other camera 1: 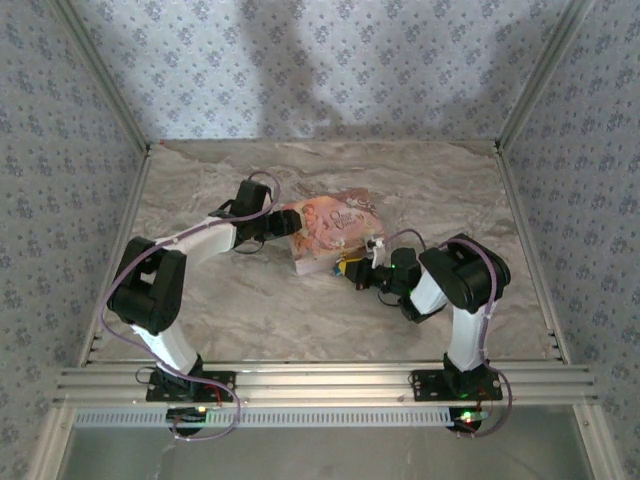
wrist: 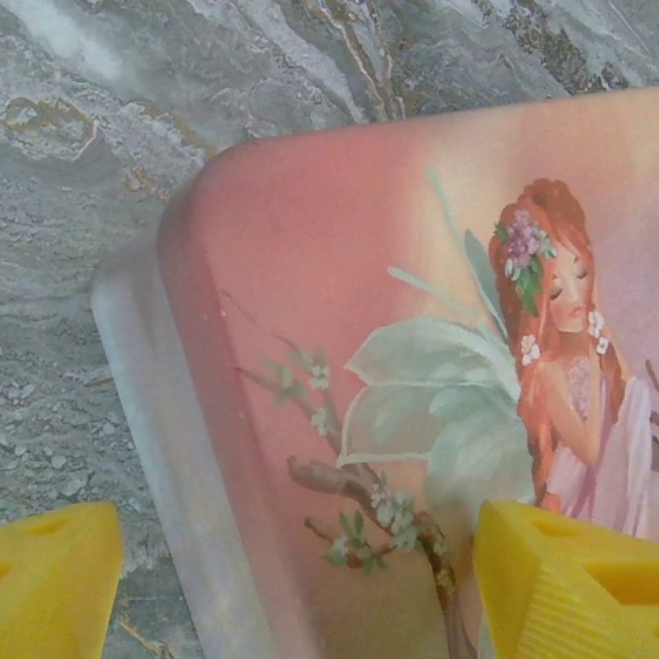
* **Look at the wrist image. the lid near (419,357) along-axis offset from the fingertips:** 0.008 meters
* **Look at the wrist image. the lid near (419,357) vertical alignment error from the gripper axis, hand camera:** up 0.030 meters
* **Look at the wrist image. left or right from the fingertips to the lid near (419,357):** right
